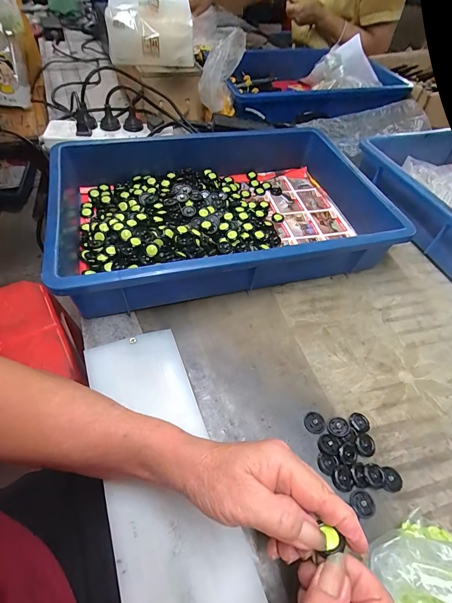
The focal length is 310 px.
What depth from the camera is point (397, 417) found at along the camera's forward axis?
12.70 inches

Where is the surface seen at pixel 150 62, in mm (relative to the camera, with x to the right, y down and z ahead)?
(-141, -443, 585)

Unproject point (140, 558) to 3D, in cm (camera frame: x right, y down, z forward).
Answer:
(-6.3, 18.9, 23.2)

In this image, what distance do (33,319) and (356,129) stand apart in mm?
673

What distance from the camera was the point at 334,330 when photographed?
384mm

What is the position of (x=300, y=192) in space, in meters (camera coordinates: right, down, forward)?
(0.128, -0.186, 0.536)

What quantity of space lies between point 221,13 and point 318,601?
4.629 feet

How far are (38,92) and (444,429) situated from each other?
1.217 metres

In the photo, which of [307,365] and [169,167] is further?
[169,167]

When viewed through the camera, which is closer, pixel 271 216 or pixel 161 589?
pixel 161 589

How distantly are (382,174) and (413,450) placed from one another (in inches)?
15.73

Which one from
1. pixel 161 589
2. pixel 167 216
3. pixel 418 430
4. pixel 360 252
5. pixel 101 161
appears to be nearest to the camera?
pixel 161 589

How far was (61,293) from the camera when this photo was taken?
0.300 meters

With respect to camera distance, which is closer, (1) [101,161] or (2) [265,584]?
(2) [265,584]

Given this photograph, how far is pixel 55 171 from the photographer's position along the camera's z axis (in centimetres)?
38.3

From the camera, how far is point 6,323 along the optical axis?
0.532m

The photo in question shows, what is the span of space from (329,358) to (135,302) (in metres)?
0.229

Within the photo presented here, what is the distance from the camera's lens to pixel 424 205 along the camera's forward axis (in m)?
0.441

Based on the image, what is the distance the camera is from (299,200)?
0.522 meters

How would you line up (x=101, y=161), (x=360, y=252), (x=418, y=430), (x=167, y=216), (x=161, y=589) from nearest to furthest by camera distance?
(x=161, y=589) → (x=418, y=430) → (x=360, y=252) → (x=167, y=216) → (x=101, y=161)

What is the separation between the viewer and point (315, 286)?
1.394 ft

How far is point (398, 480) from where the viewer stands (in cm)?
27.9

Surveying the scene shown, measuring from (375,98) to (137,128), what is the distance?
501mm
